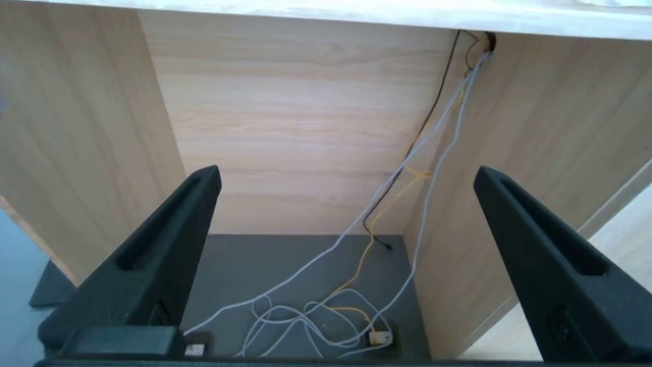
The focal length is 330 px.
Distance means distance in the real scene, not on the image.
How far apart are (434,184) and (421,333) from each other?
44.2cm

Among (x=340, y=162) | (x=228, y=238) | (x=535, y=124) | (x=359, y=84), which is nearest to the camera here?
(x=535, y=124)

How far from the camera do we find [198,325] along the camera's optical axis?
38.68 inches

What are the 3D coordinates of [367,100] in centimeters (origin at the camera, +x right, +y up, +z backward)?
(10.7, 22.7, -83.9)

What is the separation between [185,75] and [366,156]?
0.495 metres

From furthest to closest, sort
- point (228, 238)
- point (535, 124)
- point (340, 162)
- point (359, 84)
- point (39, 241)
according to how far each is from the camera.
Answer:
point (228, 238) > point (340, 162) > point (359, 84) > point (535, 124) > point (39, 241)

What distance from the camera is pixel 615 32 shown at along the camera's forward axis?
26.3 cm

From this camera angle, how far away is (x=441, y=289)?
0.931 metres

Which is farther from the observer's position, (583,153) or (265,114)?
(265,114)

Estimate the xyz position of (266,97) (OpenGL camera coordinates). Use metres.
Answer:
(-0.135, 0.229, -0.819)

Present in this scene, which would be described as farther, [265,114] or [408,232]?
[408,232]

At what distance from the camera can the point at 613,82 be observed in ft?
1.499

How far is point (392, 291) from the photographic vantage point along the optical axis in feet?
3.571

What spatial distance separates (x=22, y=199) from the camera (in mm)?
420

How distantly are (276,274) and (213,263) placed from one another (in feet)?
0.666

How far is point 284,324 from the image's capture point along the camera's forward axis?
100.5cm

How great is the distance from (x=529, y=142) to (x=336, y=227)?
27.19 inches

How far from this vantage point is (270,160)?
3.143 ft

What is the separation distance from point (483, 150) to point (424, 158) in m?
0.239

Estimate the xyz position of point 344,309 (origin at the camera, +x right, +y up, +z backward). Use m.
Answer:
(0.065, -0.347, -1.041)

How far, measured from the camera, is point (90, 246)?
54.2cm

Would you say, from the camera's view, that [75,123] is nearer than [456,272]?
Yes

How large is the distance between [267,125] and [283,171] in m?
0.161
